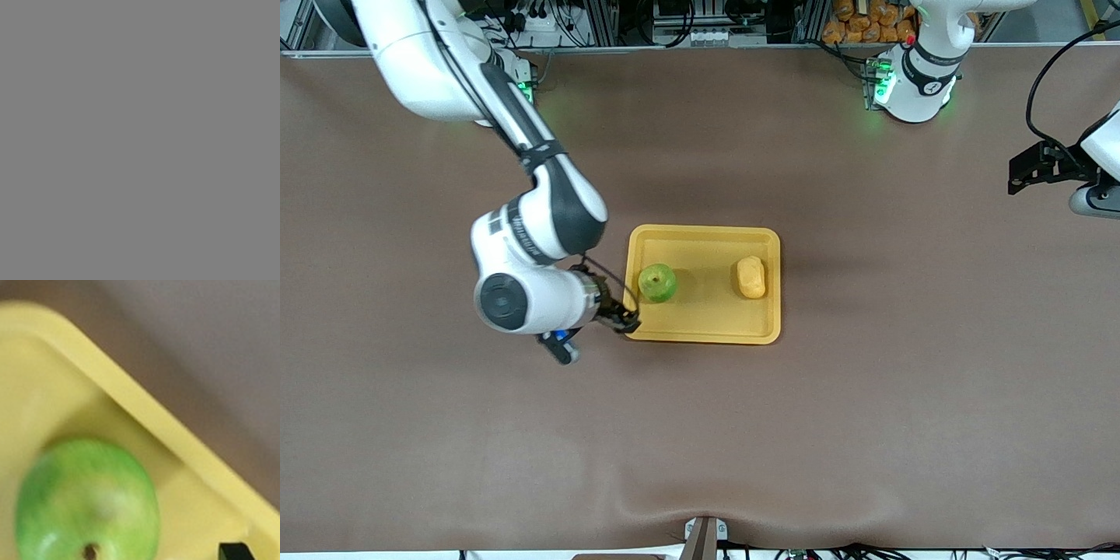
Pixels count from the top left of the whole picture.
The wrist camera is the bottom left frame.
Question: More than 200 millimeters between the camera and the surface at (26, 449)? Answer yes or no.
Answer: yes

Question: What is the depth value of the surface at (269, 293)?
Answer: Somewhere near 288 millimeters.

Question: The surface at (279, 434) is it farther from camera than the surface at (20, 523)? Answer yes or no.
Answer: yes

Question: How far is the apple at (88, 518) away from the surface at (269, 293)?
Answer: Straight line: 150 millimeters.

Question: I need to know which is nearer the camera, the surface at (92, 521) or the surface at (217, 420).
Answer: The closer one is the surface at (92, 521).

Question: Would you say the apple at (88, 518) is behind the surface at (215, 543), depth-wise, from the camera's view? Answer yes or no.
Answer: no

